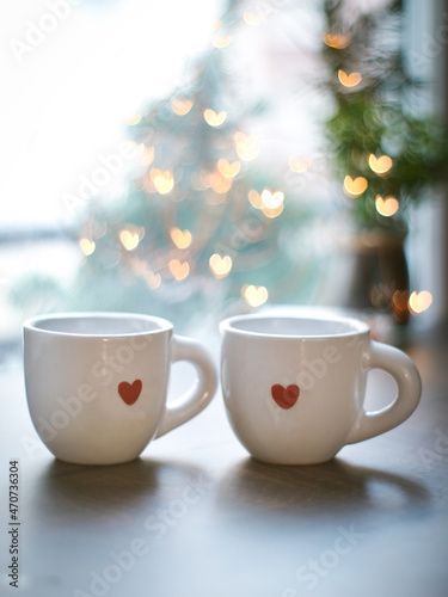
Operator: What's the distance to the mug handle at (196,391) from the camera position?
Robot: 75 cm
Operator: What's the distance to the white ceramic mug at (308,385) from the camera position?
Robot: 70 cm
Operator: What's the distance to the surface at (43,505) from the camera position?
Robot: 65 cm
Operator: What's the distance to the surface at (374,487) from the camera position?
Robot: 70 cm
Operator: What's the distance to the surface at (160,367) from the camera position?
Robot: 71 cm
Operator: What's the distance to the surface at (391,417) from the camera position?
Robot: 74 cm
